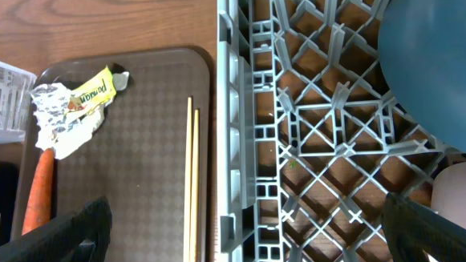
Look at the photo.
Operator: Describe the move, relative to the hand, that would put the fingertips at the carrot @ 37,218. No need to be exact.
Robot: 296 mm left, 200 mm down, 196 mm forward
